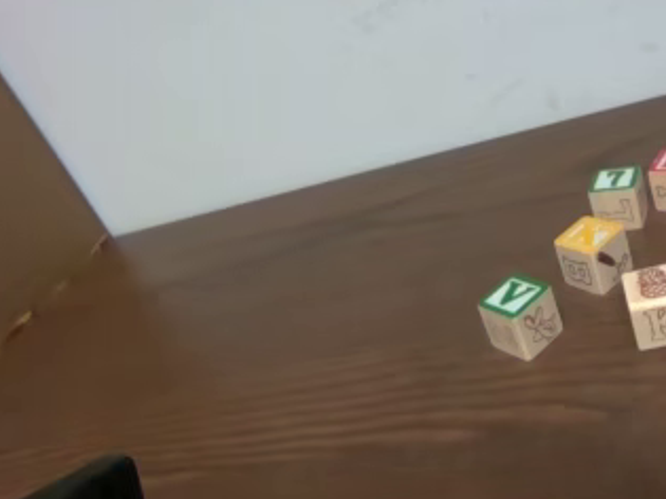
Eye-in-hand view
In camera coordinates, the surface at (68, 108) has a depth of 0.72 metres.
The real-world distance between the surface at (525, 45) and the surface at (104, 362) is approximately 0.42 metres.
The distance between the camera and the surface at (548, 24) comes out to 0.55 metres.
The camera is separated from the surface at (525, 45) by 0.56 metres.
The camera is separated from the surface at (654, 349) by 0.32 metres.
The camera sees the surface at (77, 432) at a depth of 0.49 metres.
Between the surface at (440, 485) and the surface at (104, 362), the object deeper in the scene is the surface at (104, 362).
The 3D distance between the surface at (68, 108) and the surface at (548, 24) comes to 0.46 metres.
